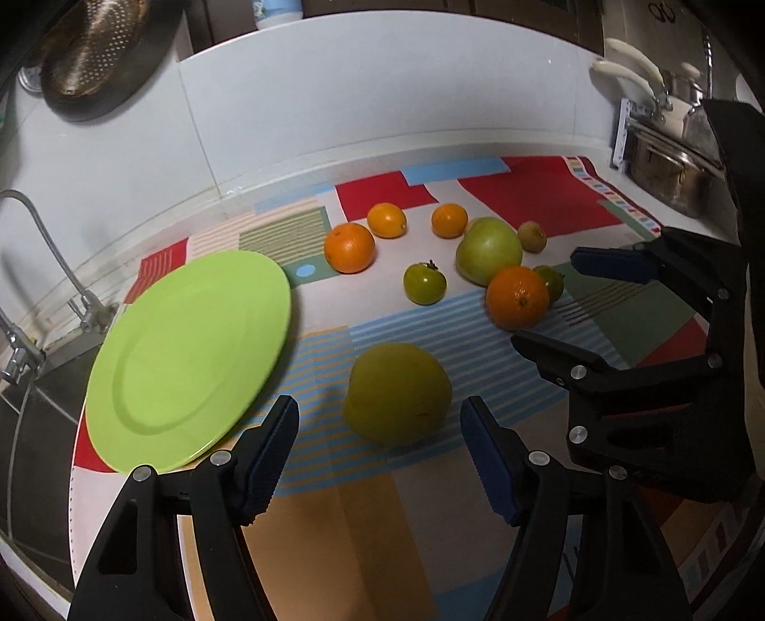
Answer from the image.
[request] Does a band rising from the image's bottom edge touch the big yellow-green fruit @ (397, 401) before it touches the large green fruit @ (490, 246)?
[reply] Yes
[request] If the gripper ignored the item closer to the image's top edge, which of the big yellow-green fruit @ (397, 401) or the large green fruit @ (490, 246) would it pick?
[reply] The big yellow-green fruit
